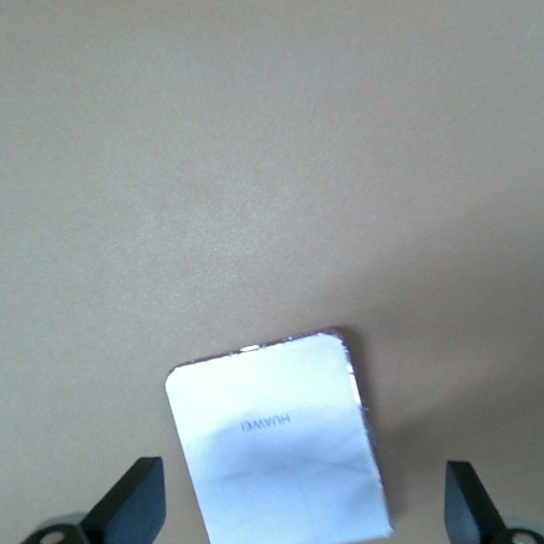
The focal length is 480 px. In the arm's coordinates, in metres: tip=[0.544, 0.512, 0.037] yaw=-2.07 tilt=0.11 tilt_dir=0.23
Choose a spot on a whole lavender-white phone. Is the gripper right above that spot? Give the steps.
Whole lavender-white phone: pixel (278, 446)
Where the gripper would land: (318, 446)
Offset right in the picture ≈ -0.017 m
Offset up in the picture ≈ -0.001 m
Picture right, in the arm's axes = (cos(yaw), sin(yaw)) = (cos(-2.07), sin(-2.07)) = (-0.479, -0.878)
Picture up, in the arm's axes = (-sin(yaw), cos(yaw)) = (0.878, -0.479)
Move = offset right × picture right + offset up × picture up = -0.017 × (-0.479, -0.878) + (-0.001) × (0.878, -0.479) = (0.007, 0.015) m
New position = tip + move = (0.544, 0.512) + (0.007, 0.015) = (0.551, 0.527) m
Length of the move = √(0.007² + 0.015²) = 0.017 m
Lined up (within 0.02 m)? 0.017 < 0.02, so yes
